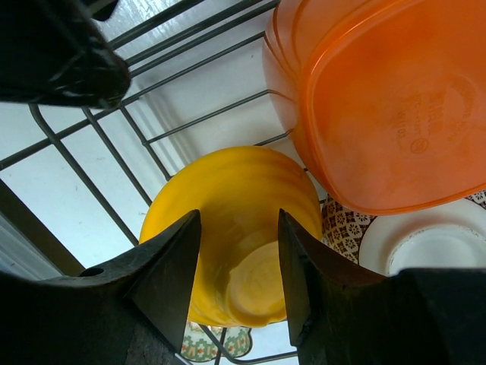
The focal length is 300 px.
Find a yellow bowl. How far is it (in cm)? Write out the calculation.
Location: (238, 186)
Edge pixels: (191, 320), (268, 149)
Size in the image = √((268 - 191)² + (320 - 149)²) = 188 px
Actual size ≈ 10.1 cm
Distance = focal length · actual size / size in the image = 300 · 10.1 / 188 = 16.1 cm
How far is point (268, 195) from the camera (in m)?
0.16
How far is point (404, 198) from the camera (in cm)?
12.0
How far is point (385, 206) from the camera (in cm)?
12.3
